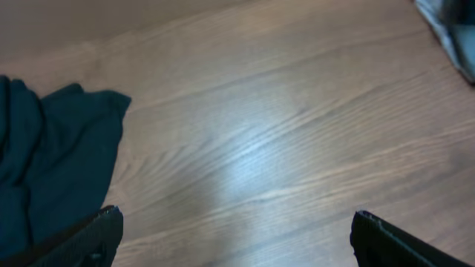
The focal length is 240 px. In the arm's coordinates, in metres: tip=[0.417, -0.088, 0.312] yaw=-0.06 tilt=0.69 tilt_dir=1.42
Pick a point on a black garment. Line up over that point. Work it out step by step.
Black garment: pixel (61, 129)
Going straight down, the gripper lands at: (223, 197)
Offset right in the image ~ -0.272 m
Offset up in the image ~ 0.108 m
Image right, in the arm's axes = (cos(yaw), sin(yaw)) = (cos(-0.06), sin(-0.06)) = (0.998, -0.060)
Image up, in the arm's axes = (-sin(yaw), cos(yaw)) = (0.060, 0.998)
Move = offset right * image right + offset up * image up = -0.272 * (0.998, -0.060) + 0.108 * (0.060, 0.998) = (-0.265, 0.124) m
Goal = tip + move = (0.417, -0.088) + (-0.265, 0.124) = (0.152, 0.036) m
Distance to move = sqrt((-0.265)**2 + 0.124**2) = 0.293 m
Lined up already (within 0.02 m)? 0.293 >= 0.02, so no
